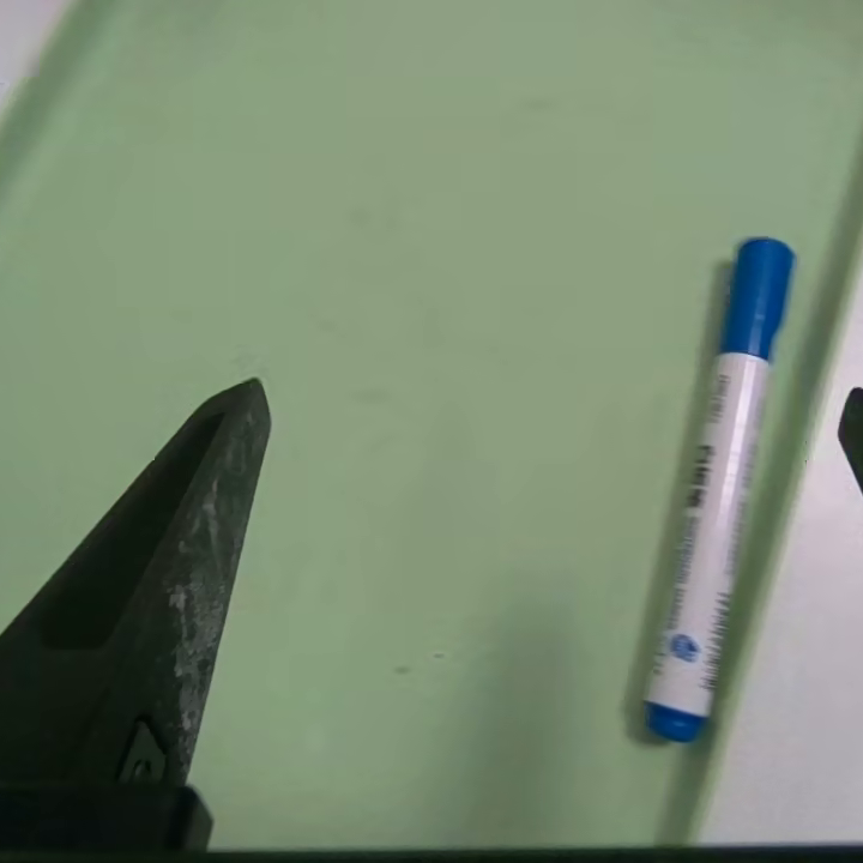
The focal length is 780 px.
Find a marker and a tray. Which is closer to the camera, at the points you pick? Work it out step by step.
Marker: pixel (720, 486), depth ≈ 21.5 cm
Tray: pixel (91, 240), depth ≈ 24.8 cm
Comparison: 21.5 < 24.8
Closer: marker
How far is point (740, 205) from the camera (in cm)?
24.8
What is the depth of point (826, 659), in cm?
21.5
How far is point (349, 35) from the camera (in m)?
0.265
